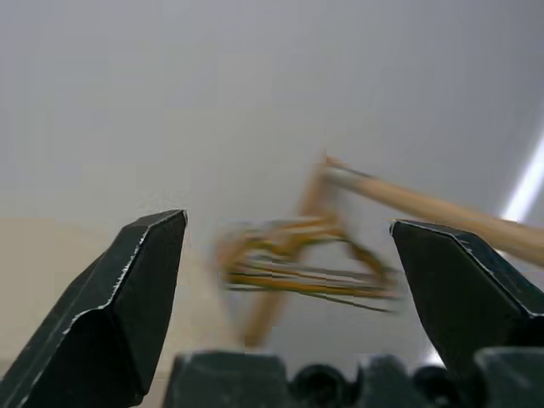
Straight-line distance, the surface at 482,277 to the surface at 218,359: 5 cm.
Taking depth into account, the surface at 127,354 and the surface at 166,306 are 2 cm apart.
The surface at 218,359 sits 5 cm from the camera.
The distance from the camera to the surface at 466,295 is 7 cm.
Comparing how far the surface at 127,354 and the surface at 430,50 are from the camera, the nearer is the surface at 127,354.
